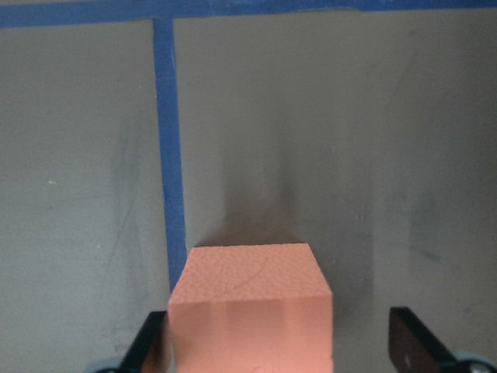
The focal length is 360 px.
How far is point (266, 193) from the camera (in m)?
0.18
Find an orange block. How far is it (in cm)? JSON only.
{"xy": [251, 306], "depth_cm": 12.5}
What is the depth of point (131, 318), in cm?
19.0
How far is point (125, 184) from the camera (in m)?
0.18
